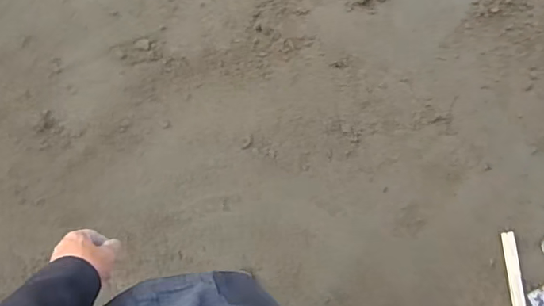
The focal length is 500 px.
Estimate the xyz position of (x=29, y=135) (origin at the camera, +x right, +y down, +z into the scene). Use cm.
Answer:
(-71.6, -5.0, 148.2)

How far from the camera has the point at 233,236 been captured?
1457 millimetres

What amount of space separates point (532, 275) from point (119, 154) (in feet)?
4.223

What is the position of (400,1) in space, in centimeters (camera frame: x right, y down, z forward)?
(40.6, -47.3, 163.0)

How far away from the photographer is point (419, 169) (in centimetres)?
154.2

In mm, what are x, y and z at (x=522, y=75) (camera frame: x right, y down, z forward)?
(787, -239, 1605)

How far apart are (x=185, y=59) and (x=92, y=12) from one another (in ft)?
1.038

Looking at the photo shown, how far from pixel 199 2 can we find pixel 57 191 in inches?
28.01

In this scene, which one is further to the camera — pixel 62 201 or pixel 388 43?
pixel 388 43

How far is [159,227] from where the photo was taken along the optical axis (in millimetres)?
1451

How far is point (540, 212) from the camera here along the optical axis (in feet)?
5.131

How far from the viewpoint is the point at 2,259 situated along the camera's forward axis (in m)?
1.389

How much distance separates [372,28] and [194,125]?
2.069ft

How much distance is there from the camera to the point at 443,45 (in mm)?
1632

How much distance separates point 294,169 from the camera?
1508 millimetres

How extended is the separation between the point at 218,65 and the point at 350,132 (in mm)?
450

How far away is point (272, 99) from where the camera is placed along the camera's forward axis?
154.4cm

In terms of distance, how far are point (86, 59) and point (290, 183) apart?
72.1 centimetres

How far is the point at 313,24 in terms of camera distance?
158.4 centimetres
